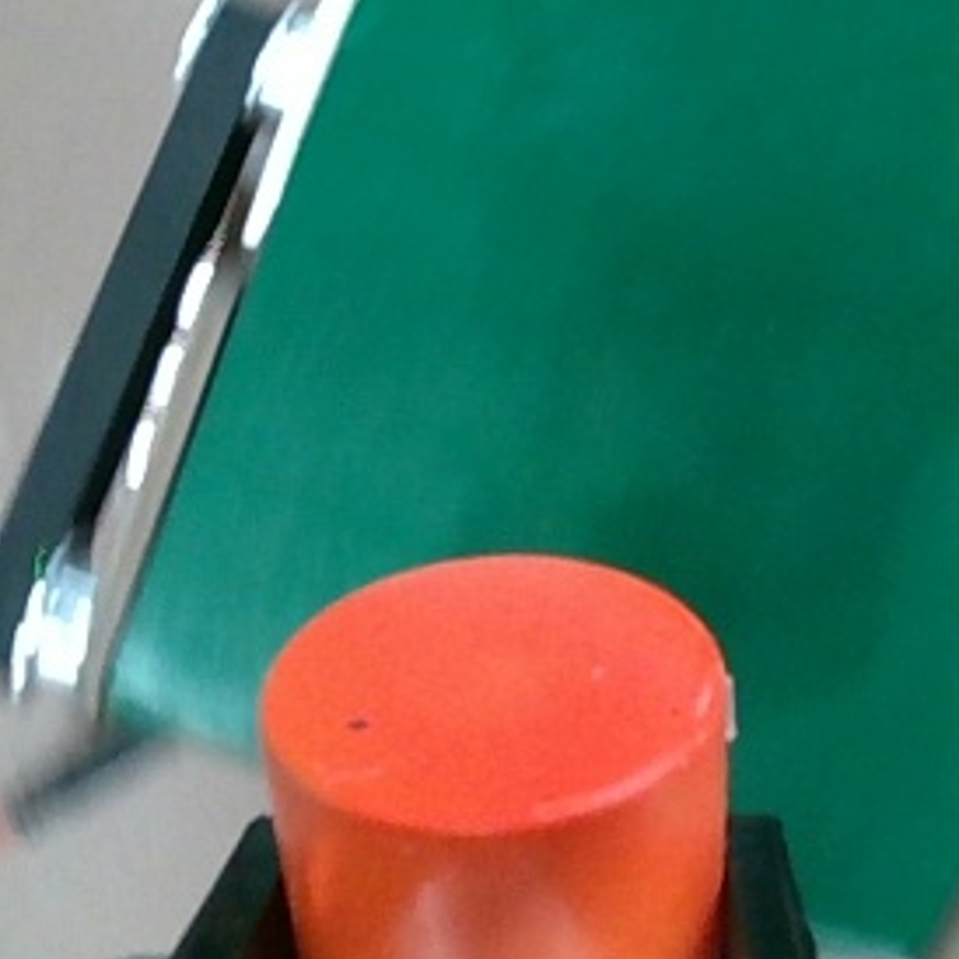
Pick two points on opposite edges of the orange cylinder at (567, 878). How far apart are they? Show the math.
Real size ≈ 4.2 cm
Edges: (285, 878), (722, 878)
Size in pixels = 722 − 285 = 437 px
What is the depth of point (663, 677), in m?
0.13
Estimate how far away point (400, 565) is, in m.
0.22
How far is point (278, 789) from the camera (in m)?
0.12
